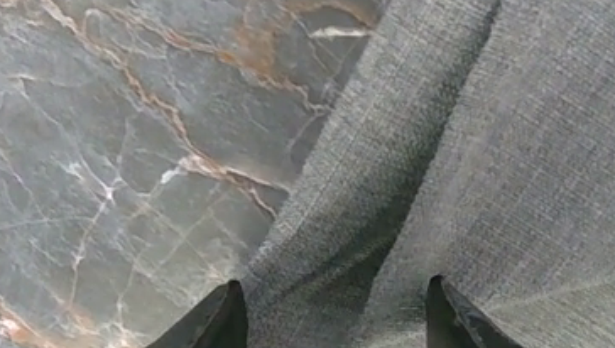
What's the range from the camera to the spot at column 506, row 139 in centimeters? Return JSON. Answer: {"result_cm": 14.8}
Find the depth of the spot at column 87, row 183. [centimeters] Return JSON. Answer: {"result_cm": 16.4}
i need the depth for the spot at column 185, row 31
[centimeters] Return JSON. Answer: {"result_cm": 15.1}
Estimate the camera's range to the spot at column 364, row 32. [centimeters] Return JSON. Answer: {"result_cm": 14.7}
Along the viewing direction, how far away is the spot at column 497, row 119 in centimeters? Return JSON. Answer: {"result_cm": 14.6}
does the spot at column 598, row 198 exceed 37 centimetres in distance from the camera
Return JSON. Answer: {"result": false}
